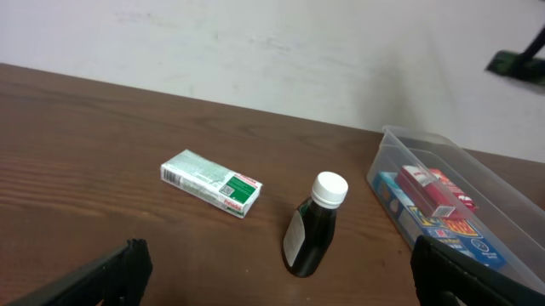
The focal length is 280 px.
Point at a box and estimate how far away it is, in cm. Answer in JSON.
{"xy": [220, 186], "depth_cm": 33.4}
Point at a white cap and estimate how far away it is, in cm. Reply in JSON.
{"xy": [329, 187], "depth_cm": 24.3}
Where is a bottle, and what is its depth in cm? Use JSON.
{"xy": [311, 229], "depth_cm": 25.9}
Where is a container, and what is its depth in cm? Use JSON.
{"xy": [507, 219], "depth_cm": 35.8}
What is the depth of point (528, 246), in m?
0.33
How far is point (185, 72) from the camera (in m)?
0.56
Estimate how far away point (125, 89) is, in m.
0.55
